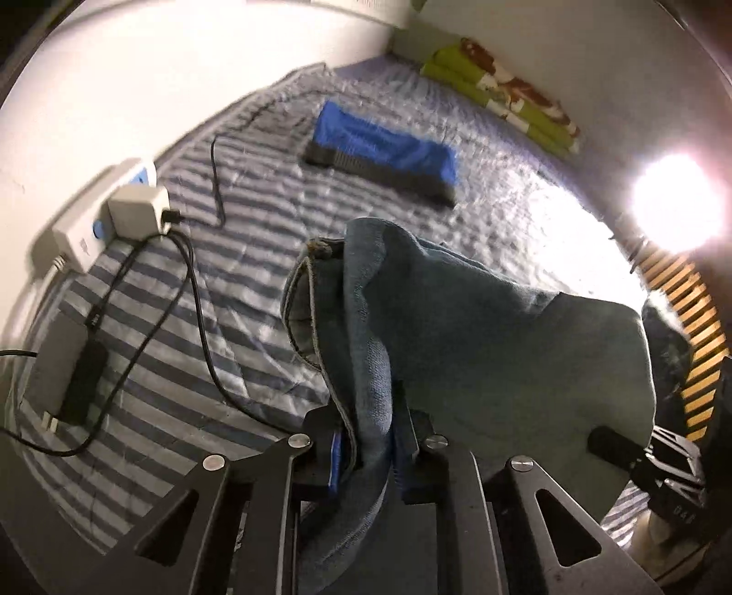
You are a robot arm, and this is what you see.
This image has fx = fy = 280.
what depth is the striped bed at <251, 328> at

0.181 m

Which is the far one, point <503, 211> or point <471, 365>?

point <503, 211>

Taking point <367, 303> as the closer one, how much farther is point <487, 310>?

0.024 m

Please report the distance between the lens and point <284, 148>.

0.296 m

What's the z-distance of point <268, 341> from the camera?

0.181 m

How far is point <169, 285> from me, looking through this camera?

0.172 m

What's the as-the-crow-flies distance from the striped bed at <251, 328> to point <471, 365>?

0.142 m

